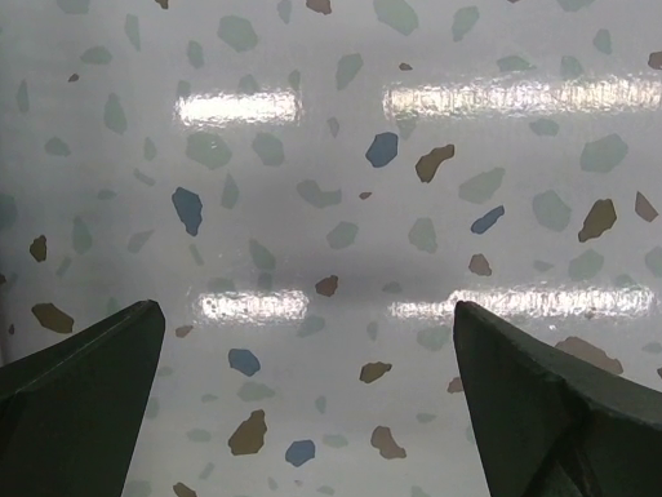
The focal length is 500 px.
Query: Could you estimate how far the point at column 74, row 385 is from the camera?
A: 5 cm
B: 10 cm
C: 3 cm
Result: B
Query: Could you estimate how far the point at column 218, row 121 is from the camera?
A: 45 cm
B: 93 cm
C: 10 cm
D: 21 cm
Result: D
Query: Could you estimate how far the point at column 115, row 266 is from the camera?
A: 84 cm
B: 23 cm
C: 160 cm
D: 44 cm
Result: B
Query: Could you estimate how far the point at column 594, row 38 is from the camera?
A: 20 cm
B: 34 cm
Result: A
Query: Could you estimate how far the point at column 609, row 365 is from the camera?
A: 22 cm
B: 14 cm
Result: A
